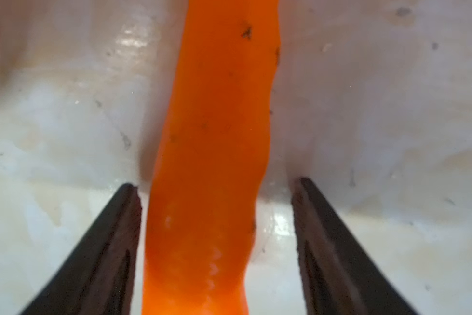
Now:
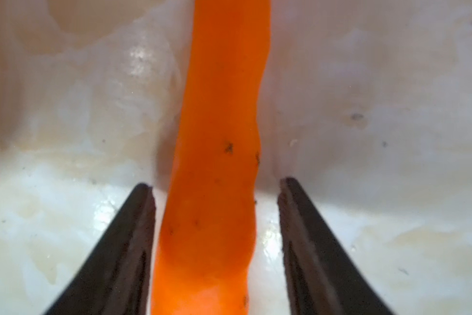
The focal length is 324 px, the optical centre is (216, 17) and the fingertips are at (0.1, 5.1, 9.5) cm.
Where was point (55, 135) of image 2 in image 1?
[53, 48]
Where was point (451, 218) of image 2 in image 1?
out of view
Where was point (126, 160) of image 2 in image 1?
[134, 77]
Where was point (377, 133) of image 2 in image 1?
[426, 32]
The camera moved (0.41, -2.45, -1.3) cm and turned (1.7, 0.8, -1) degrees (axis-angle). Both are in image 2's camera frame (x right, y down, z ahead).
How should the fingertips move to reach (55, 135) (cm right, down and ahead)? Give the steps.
In image 1: (53, 48)
Lens distortion: small
Corrected for the turn = (53, 48) rotated by (-1.7, -0.8, 1) degrees = (46, 55)
Parallax in y = 55 − 135 = -80 px
Pixels from centre = 55 − 17 = 38 px
Depth = (focal length × move down − pixels from centre × move ahead) ÷ parallax = (324 × (-2.45) − 38 × (-1.3)) ÷ (-80) = (-793.8 − (-49.4)) ÷ (-80) = -744.4 ÷ (-80) = 9.3 cm
Right of the camera ≈ -4.6 cm
Down from the camera ≈ 3.2 cm
From the fingertips = (right, down, depth) − fingertips = (-4.6, 3.2, 9.3) − (0.1, 5.1, 9.5) = (-4.7, -1.9, -0.2) cm
Is that point where the fingertips would close? maybe
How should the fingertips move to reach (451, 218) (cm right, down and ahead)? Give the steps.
In image 1: out of view, so can't triangulate
Estimated depth ≈ 10.1 cm
Right of the camera ≈ 7.4 cm
Down from the camera ≈ 5.9 cm
From the fingertips = (right, down, depth) − fingertips = (7.4, 5.9, 10.1) − (0.1, 5.1, 9.5) = (7.3, 0.8, 0.6) cm
Is that point where the fingertips would close? no
